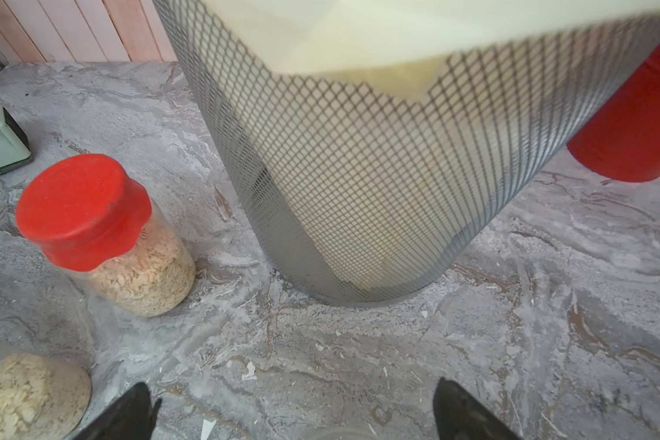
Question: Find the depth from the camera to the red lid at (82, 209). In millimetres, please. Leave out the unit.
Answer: 176

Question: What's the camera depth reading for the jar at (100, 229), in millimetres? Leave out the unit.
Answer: 174

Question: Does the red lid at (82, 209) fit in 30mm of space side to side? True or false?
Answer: false

